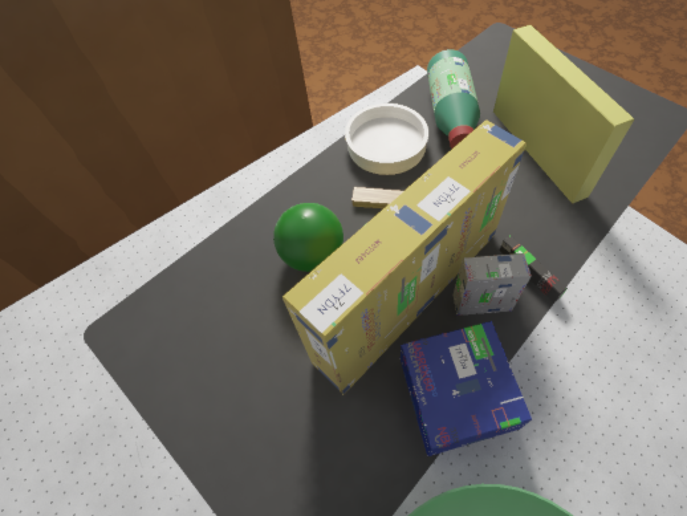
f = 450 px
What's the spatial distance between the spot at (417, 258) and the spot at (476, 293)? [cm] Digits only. 9.7
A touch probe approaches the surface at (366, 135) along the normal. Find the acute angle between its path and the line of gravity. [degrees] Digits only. 0
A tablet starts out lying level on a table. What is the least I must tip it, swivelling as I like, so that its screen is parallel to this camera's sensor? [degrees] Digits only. 31
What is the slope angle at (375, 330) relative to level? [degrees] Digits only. 90
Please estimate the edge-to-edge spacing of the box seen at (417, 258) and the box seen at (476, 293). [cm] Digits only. 1.0
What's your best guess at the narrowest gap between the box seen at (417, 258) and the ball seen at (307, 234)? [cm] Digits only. 5.0
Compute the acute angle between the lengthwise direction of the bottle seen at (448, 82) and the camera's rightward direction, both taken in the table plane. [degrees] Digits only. 90
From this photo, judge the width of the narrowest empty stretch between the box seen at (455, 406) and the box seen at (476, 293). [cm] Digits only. 2.3
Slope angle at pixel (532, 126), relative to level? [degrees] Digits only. 90
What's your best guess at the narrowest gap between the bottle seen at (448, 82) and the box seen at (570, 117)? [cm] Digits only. 2.7
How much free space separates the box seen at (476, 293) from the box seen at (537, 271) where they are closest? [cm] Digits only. 2.7
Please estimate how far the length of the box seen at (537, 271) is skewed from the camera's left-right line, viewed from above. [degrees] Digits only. 56
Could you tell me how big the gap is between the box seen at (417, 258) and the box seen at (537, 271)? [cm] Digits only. 1.4
